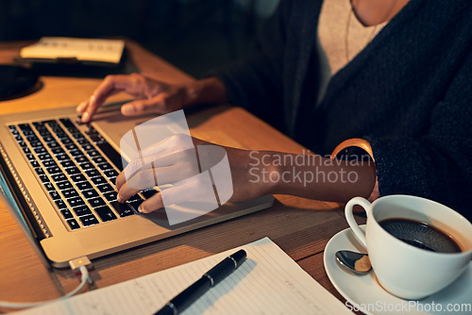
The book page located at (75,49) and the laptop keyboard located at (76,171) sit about 431 mm from each other.
